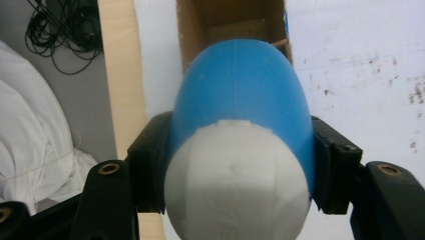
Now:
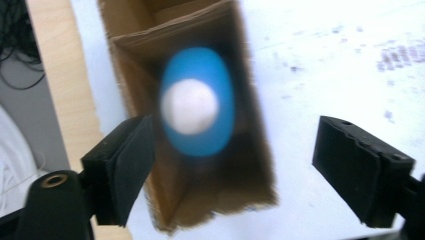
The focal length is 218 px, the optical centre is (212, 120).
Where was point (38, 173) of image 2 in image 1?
[74, 151]
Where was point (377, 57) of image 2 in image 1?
[409, 90]
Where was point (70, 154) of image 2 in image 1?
[118, 142]
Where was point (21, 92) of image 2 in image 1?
[67, 77]
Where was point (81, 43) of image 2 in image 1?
[139, 48]
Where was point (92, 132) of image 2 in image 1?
[139, 125]
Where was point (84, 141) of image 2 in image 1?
[131, 132]
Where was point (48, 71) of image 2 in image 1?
[108, 69]
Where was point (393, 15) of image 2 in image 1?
out of view
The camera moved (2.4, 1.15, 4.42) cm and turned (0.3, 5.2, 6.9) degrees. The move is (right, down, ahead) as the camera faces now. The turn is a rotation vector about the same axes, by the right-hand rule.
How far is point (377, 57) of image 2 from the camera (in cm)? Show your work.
Match in image 1: (409, 90)
Lens distortion: small
Without the rotation = (409, 90) rotated by (-0.3, -5.2, -6.9) degrees = (371, 73)
Shift in y = 73 - 57 = 16 px
Pixels from centre = 73 - 120 = -47 px
Depth = (focal length * move down - pixels from centre * move ahead) / shift = (218 * 1.15 - (-47) * 4.42) / 16 = (250.7 - (-207.74)) / 16 = 458.44 / 16 = 28.7 cm
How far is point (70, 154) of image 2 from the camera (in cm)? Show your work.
Match in image 1: (118, 142)
Lens distortion: small
Without the rotation = (118, 142) rotated by (-0.3, -5.2, -6.9) degrees = (97, 157)
Shift in x = 97 - 70 = 27 px
Pixels from centre = 97 - 212 = -115 px
Depth = (focal length * move right - pixels from centre * move ahead) / shift = (218 * 2.4 - (-115) * 4.42) / 27 = (523.2 - (-508.3)) / 27 = 1031.5 / 27 = 38.2 cm
